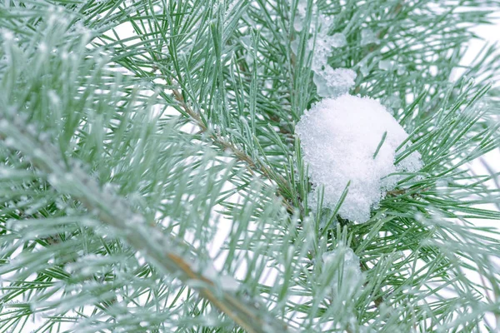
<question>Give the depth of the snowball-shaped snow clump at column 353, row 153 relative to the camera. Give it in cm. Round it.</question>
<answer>45 centimeters</answer>
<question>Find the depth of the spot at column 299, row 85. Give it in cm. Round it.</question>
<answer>49 centimeters</answer>
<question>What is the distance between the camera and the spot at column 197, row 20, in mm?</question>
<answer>452 millimeters</answer>
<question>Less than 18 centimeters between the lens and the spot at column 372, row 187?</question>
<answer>no</answer>
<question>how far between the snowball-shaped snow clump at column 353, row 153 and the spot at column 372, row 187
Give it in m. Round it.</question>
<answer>0.02 meters</answer>
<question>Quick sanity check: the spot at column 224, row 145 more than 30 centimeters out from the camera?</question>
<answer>yes</answer>
